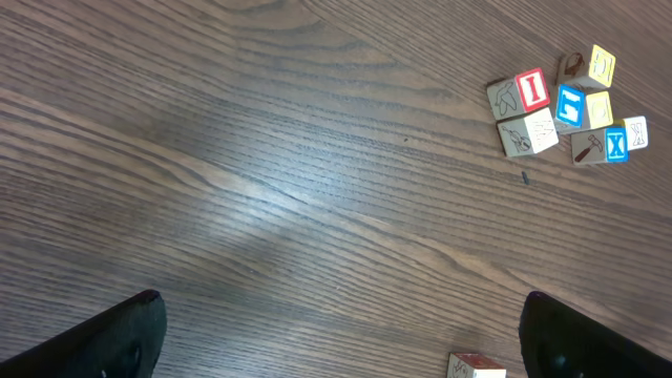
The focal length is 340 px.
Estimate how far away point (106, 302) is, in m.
0.192
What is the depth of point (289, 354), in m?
0.229
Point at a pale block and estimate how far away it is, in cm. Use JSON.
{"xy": [586, 67], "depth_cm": 29.2}
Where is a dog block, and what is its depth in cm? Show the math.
Position in the image: (517, 95)
Edges: (513, 78), (524, 113)
Span in pixels = √((524 − 513)² + (113 − 78)²) = 37 px
True span ≈ 2.9 cm
Distance from the camera = focal length × true span / span in pixels = 340 × 2.9 / 37 = 26.6 cm
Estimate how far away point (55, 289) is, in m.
0.184
